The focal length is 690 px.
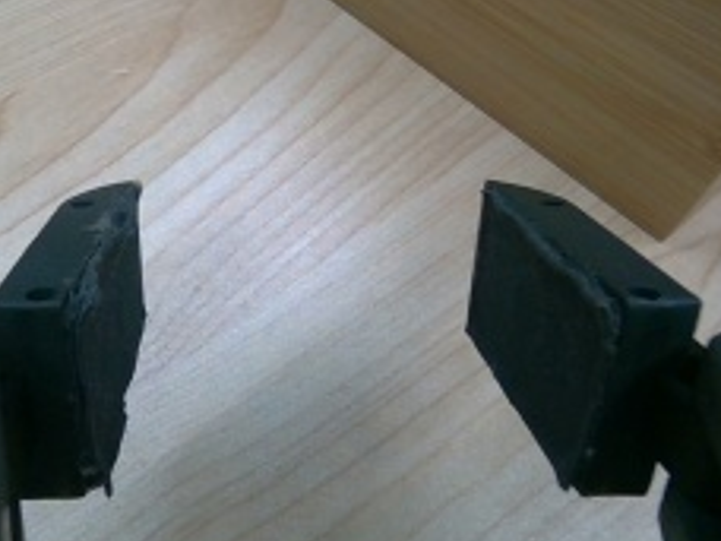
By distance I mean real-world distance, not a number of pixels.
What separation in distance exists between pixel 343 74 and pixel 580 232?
97mm

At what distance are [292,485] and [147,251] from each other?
0.056 metres

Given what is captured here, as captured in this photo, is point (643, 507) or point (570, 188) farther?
point (570, 188)

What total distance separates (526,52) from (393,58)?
3.9cm

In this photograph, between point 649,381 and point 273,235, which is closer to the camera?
point 649,381

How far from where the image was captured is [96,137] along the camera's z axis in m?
0.153

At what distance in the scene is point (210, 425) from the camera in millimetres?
121

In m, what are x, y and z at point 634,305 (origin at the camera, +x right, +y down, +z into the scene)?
(0.028, 0.004, 0.076)

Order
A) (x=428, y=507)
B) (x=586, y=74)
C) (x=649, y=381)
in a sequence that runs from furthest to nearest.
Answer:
1. (x=586, y=74)
2. (x=428, y=507)
3. (x=649, y=381)

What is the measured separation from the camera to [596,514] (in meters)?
0.122

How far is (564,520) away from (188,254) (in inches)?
3.33

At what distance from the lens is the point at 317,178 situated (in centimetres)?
15.3

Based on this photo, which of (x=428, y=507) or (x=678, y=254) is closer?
(x=428, y=507)

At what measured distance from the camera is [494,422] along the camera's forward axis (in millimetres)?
128

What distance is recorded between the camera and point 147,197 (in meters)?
0.146

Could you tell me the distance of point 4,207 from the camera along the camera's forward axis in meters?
0.140

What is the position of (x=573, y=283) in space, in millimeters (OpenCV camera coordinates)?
(24, 1, 83)

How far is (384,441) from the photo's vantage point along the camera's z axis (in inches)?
4.89

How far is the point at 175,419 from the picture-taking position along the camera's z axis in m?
0.121

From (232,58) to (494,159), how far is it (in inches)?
2.74

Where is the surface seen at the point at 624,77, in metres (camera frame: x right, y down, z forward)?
(0.049, -0.036, 0.136)

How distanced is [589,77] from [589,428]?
84 millimetres

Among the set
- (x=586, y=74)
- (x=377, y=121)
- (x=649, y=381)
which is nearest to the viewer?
(x=649, y=381)
